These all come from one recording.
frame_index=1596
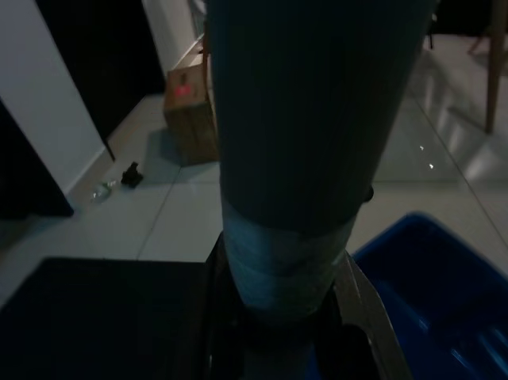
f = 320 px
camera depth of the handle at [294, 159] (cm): 5.9
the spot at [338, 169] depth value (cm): 6.1
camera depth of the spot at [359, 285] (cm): 7.3
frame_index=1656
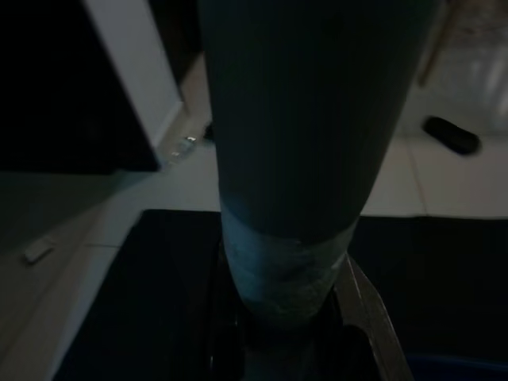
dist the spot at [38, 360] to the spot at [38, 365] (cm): 1.6
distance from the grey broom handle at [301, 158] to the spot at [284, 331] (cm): 3.9
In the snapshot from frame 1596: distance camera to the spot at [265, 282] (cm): 6.2
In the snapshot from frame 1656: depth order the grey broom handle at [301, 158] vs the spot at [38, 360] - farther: spot at [38, 360]
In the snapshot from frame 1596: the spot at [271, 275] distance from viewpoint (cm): 6.1
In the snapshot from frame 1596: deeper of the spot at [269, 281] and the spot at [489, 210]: spot at [489, 210]
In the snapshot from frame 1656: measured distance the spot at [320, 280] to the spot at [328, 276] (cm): 0.2
